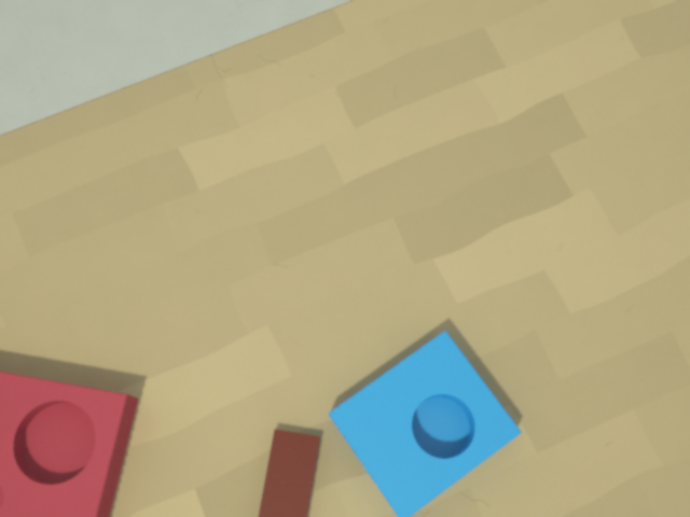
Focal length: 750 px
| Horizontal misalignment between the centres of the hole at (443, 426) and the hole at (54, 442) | 6.8 in |
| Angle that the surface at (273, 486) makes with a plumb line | 90° |
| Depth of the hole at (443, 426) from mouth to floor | 0.6 in |
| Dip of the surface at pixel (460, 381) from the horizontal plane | 0° |
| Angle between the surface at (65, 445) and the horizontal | 0° |
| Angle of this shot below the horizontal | 74° |
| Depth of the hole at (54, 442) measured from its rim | 0.4 in |
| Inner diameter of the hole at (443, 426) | 1.1 in |
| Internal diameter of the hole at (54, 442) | 1.4 in |
